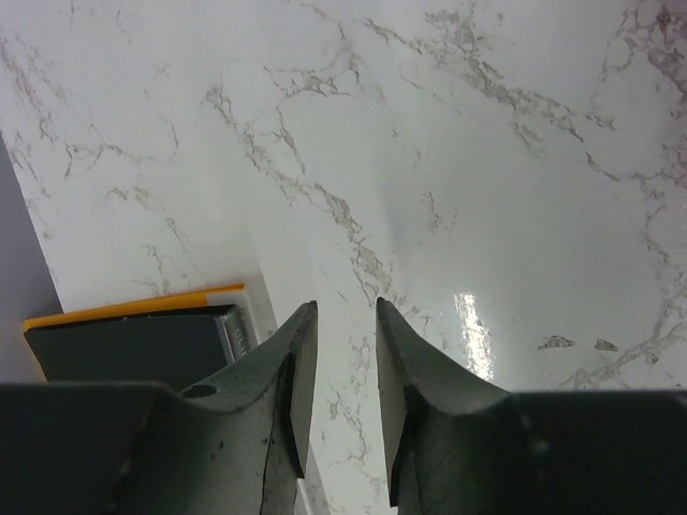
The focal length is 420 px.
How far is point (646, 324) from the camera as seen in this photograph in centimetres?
18.4

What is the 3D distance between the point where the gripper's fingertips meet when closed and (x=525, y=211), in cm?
10.1

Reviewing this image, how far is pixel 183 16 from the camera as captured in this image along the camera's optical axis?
23.3 centimetres

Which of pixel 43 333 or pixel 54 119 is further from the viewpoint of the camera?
pixel 43 333

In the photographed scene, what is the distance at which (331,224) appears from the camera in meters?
0.23

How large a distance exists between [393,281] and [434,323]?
30mm

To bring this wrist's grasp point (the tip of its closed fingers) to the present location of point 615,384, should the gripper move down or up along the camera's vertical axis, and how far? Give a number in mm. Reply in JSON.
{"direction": "down", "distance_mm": 40}

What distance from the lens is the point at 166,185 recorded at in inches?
10.38

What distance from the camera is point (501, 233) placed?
0.648 ft

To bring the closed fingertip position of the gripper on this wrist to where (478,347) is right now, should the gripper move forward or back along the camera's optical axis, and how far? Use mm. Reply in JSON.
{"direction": "forward", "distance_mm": 64}

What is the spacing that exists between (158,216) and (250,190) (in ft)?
0.24

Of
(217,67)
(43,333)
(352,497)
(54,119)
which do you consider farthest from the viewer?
(43,333)

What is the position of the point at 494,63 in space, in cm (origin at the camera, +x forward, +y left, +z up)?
(18.3, -6.3, 8.6)

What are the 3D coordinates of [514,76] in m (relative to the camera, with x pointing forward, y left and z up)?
(0.181, -0.072, 0.079)

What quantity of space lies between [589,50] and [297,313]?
157 mm

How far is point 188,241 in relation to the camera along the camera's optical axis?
267 mm

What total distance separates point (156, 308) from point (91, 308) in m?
0.08

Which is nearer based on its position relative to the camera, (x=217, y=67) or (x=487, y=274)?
(x=487, y=274)

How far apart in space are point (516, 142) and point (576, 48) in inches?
1.66

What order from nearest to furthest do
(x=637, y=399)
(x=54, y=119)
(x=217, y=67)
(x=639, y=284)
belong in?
(x=637, y=399) < (x=639, y=284) < (x=217, y=67) < (x=54, y=119)

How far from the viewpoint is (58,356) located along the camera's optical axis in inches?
13.04

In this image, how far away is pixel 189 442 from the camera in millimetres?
42

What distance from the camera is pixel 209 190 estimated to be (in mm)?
252

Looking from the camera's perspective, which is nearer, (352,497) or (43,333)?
(352,497)

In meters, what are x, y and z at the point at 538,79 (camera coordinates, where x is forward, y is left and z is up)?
(0.178, -0.081, 0.077)

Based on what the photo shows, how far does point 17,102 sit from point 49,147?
0.04m

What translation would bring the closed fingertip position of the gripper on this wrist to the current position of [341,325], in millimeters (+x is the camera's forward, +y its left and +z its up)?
(91, 3, -19)
